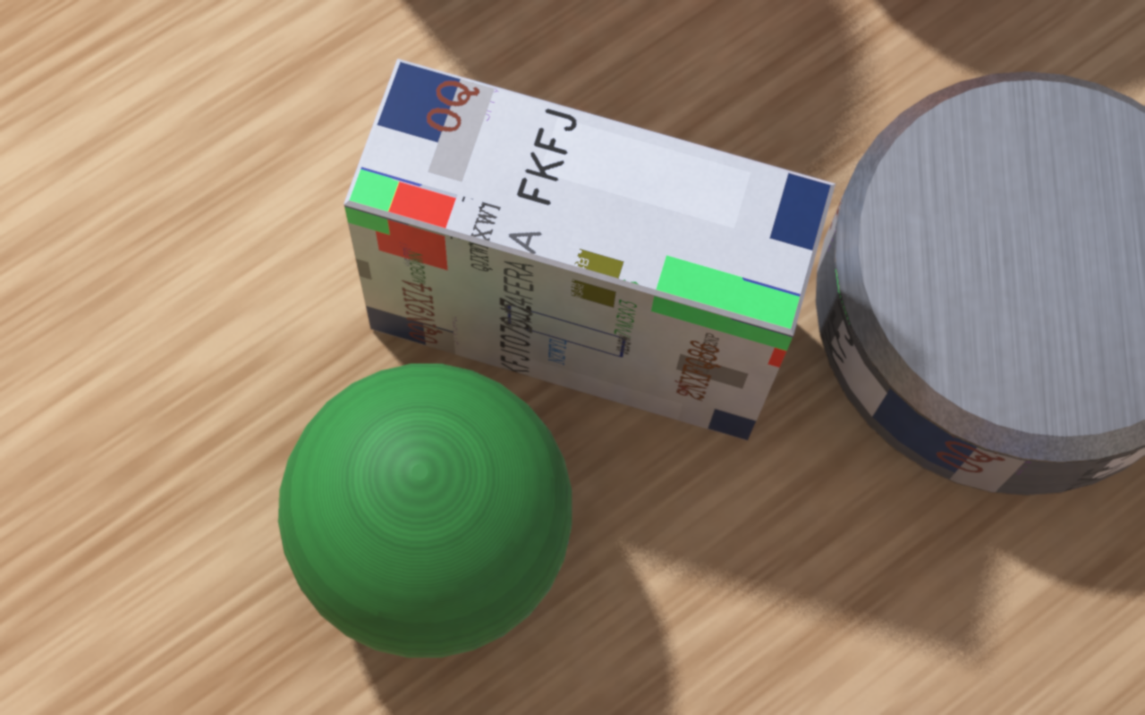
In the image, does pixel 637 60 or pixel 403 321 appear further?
pixel 637 60

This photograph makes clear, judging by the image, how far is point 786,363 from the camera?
40.8 centimetres

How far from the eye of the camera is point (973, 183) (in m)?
0.384

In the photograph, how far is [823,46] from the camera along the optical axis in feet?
1.418

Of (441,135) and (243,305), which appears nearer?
(441,135)

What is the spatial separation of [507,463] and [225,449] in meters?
0.081

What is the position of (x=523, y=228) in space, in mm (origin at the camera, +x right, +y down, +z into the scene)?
(-9, -23, 340)

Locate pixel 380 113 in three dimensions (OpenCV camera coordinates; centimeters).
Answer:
(-3.5, -4.5, 34.7)

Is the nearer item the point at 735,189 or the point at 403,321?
the point at 735,189

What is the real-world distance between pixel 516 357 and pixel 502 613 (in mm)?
65

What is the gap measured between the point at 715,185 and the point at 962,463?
85 millimetres

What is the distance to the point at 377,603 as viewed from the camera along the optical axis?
1.125ft

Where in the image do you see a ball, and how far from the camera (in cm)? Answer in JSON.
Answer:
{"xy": [425, 510], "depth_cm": 33.8}

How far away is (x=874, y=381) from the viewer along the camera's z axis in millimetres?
380

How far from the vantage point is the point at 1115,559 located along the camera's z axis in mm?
396

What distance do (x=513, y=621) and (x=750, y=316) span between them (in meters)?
0.074

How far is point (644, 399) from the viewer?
15.58 inches

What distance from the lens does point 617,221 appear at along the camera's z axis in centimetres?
34.1
